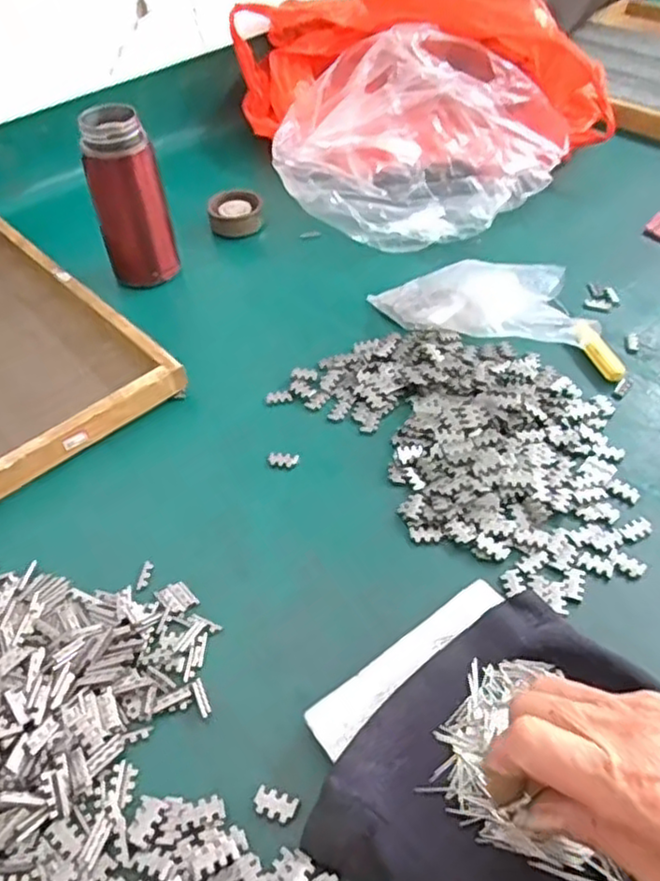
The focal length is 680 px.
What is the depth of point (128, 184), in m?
0.61
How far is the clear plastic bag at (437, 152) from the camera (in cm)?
73.5
